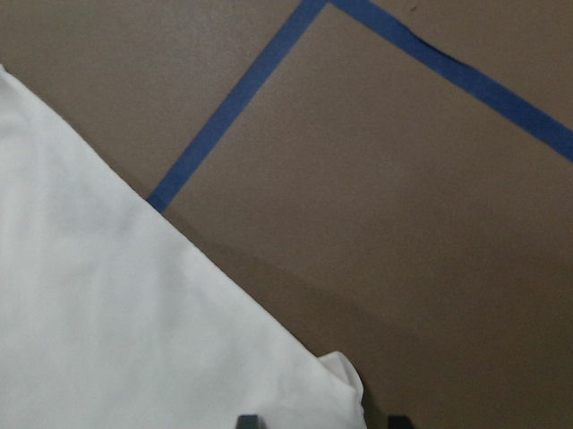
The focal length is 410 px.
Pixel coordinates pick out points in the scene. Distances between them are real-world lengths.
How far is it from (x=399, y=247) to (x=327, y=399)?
65 millimetres

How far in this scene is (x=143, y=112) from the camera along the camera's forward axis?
19.5 cm

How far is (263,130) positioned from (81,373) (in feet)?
0.44

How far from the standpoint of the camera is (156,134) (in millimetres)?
192

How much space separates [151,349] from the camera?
0.18 meters

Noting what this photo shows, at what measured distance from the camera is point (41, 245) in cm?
19.2

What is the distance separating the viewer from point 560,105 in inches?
6.29

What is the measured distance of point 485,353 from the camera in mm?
155

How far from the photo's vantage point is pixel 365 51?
0.581 ft

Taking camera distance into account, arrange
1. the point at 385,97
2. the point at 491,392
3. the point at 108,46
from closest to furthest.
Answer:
the point at 491,392 → the point at 385,97 → the point at 108,46

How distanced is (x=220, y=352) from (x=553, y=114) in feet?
0.53

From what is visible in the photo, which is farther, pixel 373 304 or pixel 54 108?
pixel 54 108

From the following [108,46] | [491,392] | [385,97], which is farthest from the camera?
[108,46]

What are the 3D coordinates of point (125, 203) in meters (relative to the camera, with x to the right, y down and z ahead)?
(-0.073, -0.004, 0.188)

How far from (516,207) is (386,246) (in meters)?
0.05

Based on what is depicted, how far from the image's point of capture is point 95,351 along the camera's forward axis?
0.18 meters

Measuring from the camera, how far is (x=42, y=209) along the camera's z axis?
0.637 ft

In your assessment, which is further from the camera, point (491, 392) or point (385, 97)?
point (385, 97)

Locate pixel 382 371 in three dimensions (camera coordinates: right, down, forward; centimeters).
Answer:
(3.7, 6.2, 16.1)

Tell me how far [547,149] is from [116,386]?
7.91 inches

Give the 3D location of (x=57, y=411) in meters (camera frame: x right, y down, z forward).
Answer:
(-0.101, 0.087, 0.180)

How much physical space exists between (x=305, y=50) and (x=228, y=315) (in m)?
0.12

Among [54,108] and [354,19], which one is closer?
[354,19]
